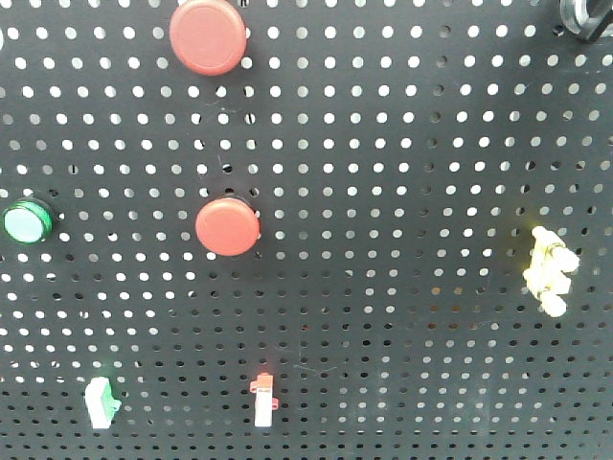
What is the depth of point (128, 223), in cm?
31.1
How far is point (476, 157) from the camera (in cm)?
29.5
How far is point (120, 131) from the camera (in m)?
0.28
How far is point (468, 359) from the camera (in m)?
0.37
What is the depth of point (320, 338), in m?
0.36
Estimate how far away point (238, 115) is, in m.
0.28
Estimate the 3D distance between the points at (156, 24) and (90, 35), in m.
0.04
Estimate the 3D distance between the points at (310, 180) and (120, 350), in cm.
19.9
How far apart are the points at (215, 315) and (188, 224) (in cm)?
7.5
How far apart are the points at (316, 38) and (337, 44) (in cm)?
1.2
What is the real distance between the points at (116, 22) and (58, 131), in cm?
7.5
